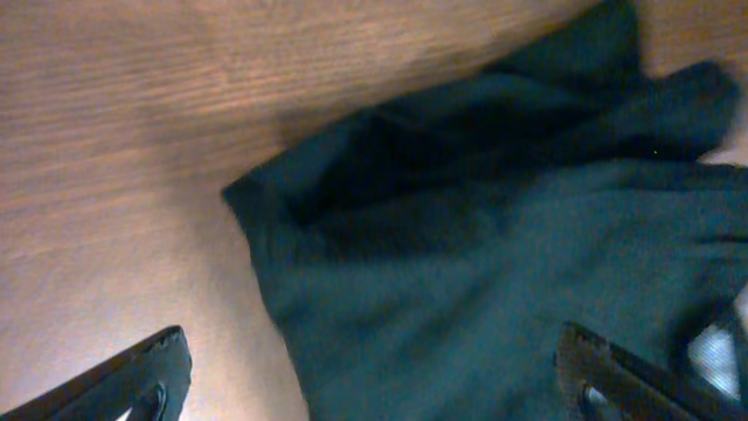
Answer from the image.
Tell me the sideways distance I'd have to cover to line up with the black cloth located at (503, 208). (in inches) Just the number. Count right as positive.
3
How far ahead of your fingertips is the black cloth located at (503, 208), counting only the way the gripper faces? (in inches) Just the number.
5
